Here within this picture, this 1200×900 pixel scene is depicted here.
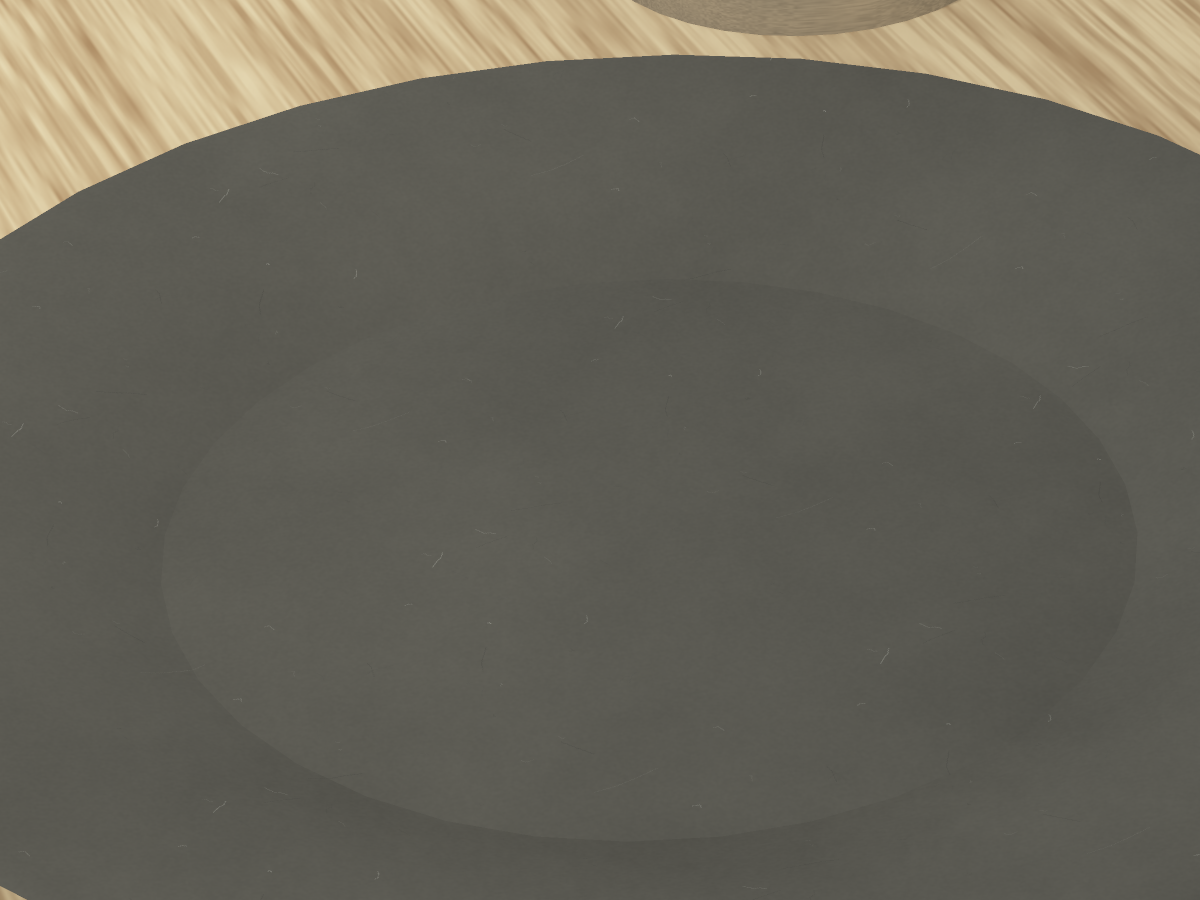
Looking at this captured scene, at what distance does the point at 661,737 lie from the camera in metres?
0.597

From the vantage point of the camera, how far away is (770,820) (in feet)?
1.907

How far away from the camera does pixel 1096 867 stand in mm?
556

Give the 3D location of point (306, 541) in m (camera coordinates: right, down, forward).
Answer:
(-0.044, 0.014, 0.640)

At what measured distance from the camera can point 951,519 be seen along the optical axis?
0.639 metres

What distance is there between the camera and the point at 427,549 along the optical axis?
2.091 ft

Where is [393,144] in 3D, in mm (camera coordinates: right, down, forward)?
(-34, -51, 719)

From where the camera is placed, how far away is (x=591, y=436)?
2.168ft

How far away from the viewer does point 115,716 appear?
59.7 cm

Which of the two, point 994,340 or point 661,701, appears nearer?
point 661,701

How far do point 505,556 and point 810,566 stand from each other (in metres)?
0.045

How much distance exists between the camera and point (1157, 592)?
2.032ft

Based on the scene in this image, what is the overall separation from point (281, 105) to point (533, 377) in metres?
0.108

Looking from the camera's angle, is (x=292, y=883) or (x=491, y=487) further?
(x=491, y=487)

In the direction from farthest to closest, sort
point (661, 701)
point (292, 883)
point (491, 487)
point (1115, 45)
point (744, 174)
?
point (1115, 45) > point (744, 174) > point (491, 487) > point (661, 701) > point (292, 883)

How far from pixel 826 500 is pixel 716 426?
1.04 inches

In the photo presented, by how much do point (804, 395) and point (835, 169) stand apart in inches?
2.26

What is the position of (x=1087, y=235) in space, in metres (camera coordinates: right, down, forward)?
(0.078, -0.034, 0.690)

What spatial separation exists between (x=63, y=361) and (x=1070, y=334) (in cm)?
15.7

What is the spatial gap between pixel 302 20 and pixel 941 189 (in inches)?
5.58

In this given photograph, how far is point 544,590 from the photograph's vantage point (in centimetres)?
62.8

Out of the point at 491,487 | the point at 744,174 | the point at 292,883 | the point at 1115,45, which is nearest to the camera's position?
the point at 292,883

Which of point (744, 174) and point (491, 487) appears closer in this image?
point (491, 487)
